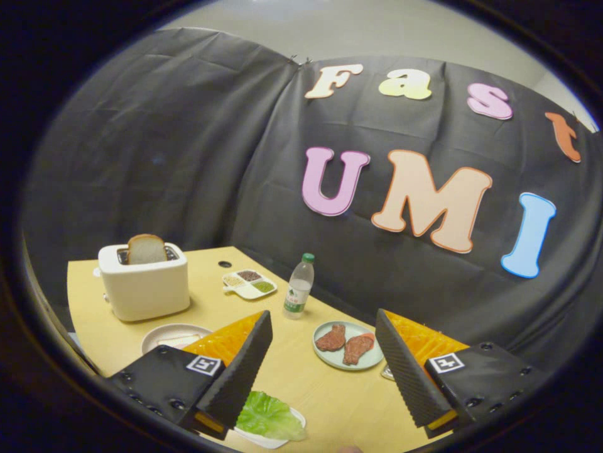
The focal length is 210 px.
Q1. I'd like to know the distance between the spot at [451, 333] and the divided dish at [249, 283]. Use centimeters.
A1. about 70.0 cm

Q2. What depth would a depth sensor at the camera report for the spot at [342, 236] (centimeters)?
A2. about 68.5 cm

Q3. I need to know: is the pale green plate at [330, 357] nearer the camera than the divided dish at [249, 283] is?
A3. yep

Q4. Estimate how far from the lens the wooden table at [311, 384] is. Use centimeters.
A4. about 30.9 cm

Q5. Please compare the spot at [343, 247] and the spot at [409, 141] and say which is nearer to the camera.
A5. the spot at [409, 141]

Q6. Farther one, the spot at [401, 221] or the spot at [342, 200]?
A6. the spot at [342, 200]

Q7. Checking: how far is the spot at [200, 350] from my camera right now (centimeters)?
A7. about 7.6 cm

